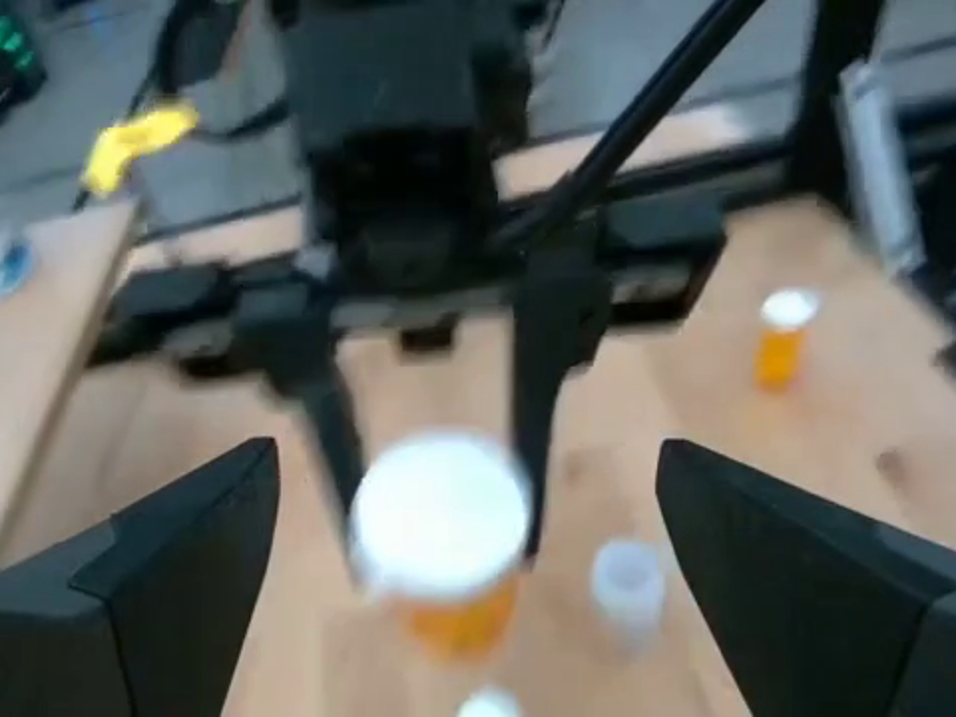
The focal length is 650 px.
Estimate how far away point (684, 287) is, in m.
0.207
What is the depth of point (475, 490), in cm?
15.9
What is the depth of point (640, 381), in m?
0.436
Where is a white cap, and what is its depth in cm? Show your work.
Pixel: (439, 510)
Edge pixels: (351, 515), (528, 515)
Size in the image = 528 − 351 = 177 px
Real size ≈ 4.4 cm
Depth = focal length × real size ÷ size in the image = 650 × 4.4 ÷ 177 = 16.2 cm
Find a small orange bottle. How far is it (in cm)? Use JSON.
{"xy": [789, 309], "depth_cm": 37.2}
